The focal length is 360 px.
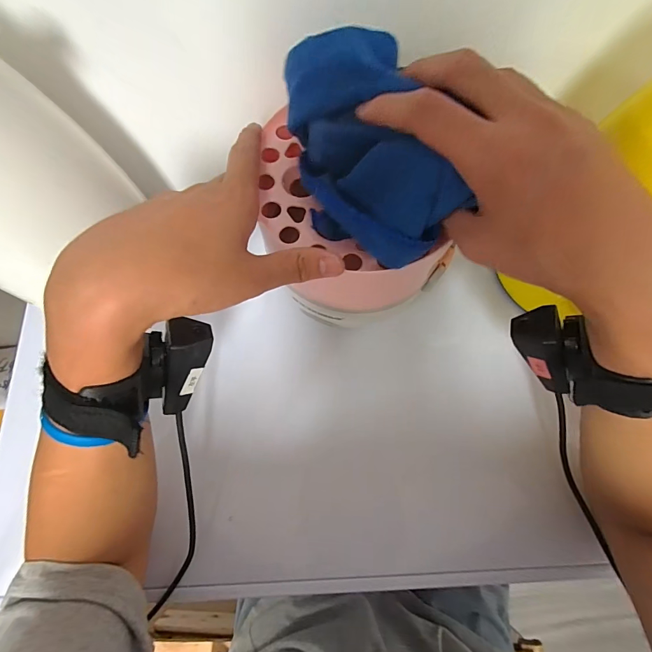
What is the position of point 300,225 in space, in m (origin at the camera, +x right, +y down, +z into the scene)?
(-0.018, -0.073, 0.265)

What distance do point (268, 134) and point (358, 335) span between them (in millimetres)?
222

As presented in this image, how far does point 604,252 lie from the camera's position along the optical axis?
0.178m

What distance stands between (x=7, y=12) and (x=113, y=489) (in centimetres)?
32.5

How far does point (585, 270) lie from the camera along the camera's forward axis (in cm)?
18.2

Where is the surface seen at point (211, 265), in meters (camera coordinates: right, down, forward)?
(-0.063, -0.033, 0.200)

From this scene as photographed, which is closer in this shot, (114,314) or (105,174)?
(114,314)

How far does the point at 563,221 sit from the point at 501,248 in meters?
0.032

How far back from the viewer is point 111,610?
24.1cm

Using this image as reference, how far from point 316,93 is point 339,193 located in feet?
0.202

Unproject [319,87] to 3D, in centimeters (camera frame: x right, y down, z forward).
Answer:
(-0.4, -14.9, 22.7)

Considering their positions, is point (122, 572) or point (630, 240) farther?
point (122, 572)

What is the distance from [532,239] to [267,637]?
0.507 metres

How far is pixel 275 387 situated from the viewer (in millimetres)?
403

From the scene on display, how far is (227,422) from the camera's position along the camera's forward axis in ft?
1.234

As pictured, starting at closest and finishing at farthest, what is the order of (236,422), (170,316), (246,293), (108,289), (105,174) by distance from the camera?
(108,289), (170,316), (246,293), (105,174), (236,422)

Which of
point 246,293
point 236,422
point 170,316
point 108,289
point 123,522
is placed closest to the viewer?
point 108,289

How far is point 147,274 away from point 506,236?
190 millimetres

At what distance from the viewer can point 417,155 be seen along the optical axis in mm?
204

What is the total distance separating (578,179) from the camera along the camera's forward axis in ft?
0.579

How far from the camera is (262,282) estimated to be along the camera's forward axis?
0.730ft

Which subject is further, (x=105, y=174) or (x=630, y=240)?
(x=105, y=174)

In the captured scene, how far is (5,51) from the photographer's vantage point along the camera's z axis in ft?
0.837
